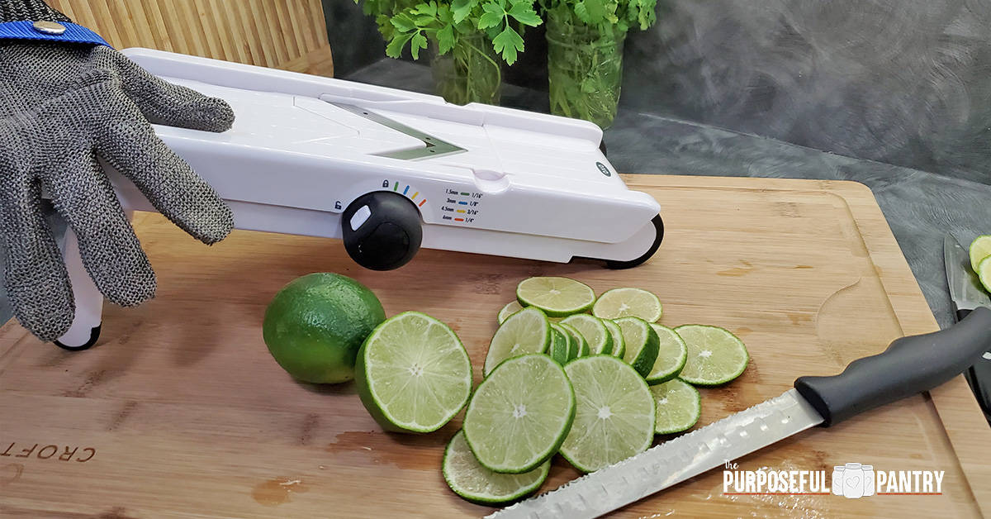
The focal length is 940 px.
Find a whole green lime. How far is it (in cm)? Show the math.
Pixel: (320, 326)
Edge pixels: (277, 361), (367, 288)
Span in the image = √((367 − 277)² + (361 − 288)²) = 116 px
Physical span ≈ 5.5 cm
Depth = focal length × physical span / span in the image = 940 × 5.5 / 116 = 44.6 cm
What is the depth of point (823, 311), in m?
0.522
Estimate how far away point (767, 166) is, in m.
0.734
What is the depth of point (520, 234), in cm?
51.9
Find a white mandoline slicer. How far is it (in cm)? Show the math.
Pixel: (393, 173)
Edge pixels: (111, 173), (656, 202)
Span in the image = √((656 − 111)² + (202 − 173)²) = 546 px
Physical span ≈ 29.3 cm
Depth = focal length × physical span / span in the image = 940 × 29.3 / 546 = 50.4 cm
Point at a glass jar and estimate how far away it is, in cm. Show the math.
Pixel: (584, 69)
Edge pixels: (569, 10), (600, 127)
Span in the image = √((600 − 569)² + (127 − 10)²) = 121 px
Physical span ≈ 9.2 cm
Depth = focal length × physical span / span in the image = 940 × 9.2 / 121 = 71.5 cm
